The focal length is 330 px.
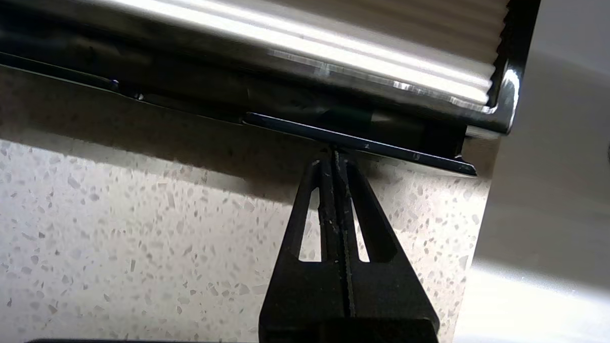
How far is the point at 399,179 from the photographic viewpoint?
0.178 m

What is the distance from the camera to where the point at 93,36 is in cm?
11.0

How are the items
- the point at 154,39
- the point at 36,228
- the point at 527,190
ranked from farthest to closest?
the point at 527,190, the point at 36,228, the point at 154,39

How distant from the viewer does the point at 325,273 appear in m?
0.079

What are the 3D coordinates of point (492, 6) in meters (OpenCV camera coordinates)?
(0.065, -0.057, 0.114)

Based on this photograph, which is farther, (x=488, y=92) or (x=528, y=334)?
(x=528, y=334)

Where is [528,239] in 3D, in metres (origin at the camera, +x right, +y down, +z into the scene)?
(0.218, 0.067, 0.320)

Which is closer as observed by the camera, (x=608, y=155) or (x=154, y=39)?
(x=154, y=39)

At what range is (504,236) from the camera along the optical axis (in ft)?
1.040

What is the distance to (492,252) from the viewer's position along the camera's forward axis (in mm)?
315

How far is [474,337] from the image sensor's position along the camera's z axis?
0.312m

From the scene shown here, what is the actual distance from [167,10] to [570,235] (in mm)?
396

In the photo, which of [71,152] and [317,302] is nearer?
[317,302]

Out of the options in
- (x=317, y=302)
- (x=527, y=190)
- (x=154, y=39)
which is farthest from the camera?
(x=527, y=190)

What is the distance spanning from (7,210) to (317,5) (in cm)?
17.5

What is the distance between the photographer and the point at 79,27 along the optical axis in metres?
0.105

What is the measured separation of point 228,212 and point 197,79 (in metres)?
0.075

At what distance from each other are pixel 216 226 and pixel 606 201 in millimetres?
382

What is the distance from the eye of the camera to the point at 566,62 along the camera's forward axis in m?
0.308

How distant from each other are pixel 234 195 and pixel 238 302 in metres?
0.056

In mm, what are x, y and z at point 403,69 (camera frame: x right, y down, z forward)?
(31, -33, 106)

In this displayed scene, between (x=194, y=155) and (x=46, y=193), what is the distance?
7.5 cm

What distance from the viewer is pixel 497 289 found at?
1.033 feet
